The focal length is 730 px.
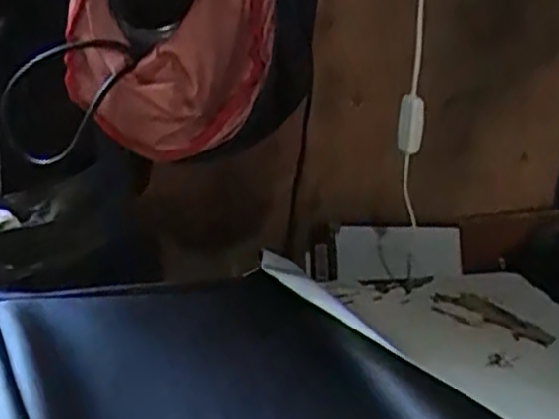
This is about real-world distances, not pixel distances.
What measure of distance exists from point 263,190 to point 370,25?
0.836 ft

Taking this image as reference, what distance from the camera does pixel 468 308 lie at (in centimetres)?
68.1

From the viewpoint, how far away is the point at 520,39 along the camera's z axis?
109.2 cm

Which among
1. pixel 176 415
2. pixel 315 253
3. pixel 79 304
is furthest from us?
pixel 315 253

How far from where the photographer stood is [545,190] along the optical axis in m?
1.276

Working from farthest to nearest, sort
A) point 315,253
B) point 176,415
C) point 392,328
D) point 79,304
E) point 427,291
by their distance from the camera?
point 315,253 → point 427,291 → point 392,328 → point 79,304 → point 176,415

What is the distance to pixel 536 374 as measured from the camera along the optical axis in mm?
588

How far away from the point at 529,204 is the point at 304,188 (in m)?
0.469

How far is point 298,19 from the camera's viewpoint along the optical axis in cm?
79.6

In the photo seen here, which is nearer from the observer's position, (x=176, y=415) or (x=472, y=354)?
(x=176, y=415)

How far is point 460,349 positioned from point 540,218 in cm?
73.7

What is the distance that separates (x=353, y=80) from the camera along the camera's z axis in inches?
38.54

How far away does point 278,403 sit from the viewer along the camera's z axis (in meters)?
0.490

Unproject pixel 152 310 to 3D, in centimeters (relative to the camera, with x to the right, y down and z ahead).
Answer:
(-10.4, 8.2, 58.9)

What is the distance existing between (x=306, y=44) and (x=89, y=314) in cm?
42.0

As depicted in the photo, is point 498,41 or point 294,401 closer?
point 294,401

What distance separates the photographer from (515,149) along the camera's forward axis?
47.19 inches

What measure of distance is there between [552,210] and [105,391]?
3.288ft

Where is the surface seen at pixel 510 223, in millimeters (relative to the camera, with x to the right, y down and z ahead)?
(392, 24, 1257)

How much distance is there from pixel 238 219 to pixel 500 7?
482mm

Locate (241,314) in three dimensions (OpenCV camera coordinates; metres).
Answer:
(-0.031, 0.085, 0.590)

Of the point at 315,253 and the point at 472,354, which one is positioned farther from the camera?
the point at 315,253

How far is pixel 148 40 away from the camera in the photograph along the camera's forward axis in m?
0.614
